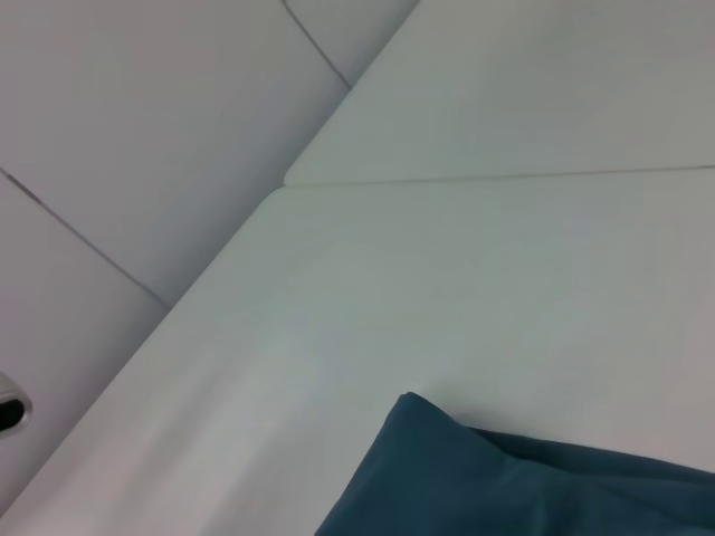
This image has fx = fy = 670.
* **the spot at [584, 420] z-depth (inches):** 14.2
* **the spot at [507, 174] z-depth (inches):** 22.0
* **the spot at [144, 407] z-depth (inches):** 27.2
* **the spot at [295, 144] z-depth (inches):** 37.1
* **the spot at [658, 27] z-depth (inches):** 22.2
